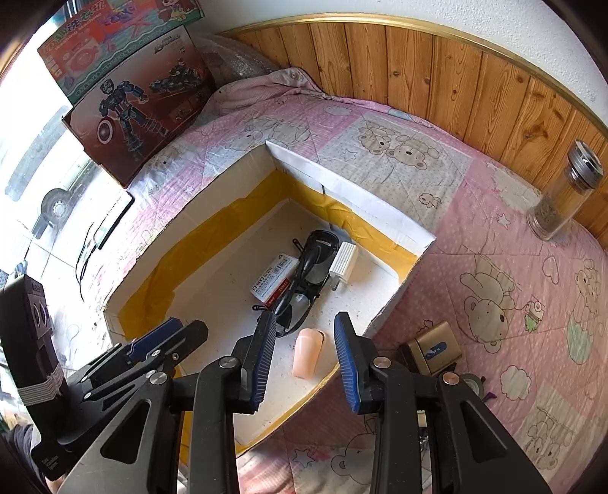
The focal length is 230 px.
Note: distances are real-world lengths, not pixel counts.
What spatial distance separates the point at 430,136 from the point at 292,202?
0.31 meters

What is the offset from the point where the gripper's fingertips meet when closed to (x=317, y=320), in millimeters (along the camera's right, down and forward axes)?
(15, 40, 149)

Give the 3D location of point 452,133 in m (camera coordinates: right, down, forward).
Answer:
(0.308, -0.259, 0.364)

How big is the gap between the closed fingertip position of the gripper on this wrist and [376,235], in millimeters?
143

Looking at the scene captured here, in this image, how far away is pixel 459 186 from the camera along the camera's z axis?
1.031 ft

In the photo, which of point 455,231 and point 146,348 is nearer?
point 146,348

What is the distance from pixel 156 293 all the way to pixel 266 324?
0.802ft

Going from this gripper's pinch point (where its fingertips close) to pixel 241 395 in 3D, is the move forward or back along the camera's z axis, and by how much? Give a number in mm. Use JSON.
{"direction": "back", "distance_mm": 63}

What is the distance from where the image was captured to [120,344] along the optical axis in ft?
0.50

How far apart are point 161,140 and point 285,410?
75.5cm

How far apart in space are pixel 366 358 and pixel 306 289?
0.641 ft

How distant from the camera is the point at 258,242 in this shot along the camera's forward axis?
34.1 centimetres

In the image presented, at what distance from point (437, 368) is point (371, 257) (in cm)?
15.6

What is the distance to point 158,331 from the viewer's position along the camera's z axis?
0.17m

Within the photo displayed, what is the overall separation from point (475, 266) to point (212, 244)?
364 millimetres

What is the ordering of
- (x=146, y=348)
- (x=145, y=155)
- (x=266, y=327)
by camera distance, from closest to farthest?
(x=266, y=327)
(x=146, y=348)
(x=145, y=155)

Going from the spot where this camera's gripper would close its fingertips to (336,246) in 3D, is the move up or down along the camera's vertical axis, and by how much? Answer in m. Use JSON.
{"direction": "up", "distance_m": 0.050}

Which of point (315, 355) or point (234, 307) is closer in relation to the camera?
point (315, 355)

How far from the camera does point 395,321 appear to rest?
257mm

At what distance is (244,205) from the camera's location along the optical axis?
0.986ft

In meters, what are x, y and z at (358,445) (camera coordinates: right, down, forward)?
(0.063, 0.217, 0.200)

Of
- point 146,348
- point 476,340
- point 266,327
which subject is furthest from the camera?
point 476,340

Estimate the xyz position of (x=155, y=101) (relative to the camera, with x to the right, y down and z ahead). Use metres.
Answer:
(-0.437, -0.458, 0.465)

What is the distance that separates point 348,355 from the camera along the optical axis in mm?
86

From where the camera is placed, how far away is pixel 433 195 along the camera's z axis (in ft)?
1.04

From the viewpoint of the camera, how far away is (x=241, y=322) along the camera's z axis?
0.29m

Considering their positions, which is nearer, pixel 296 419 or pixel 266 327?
pixel 266 327
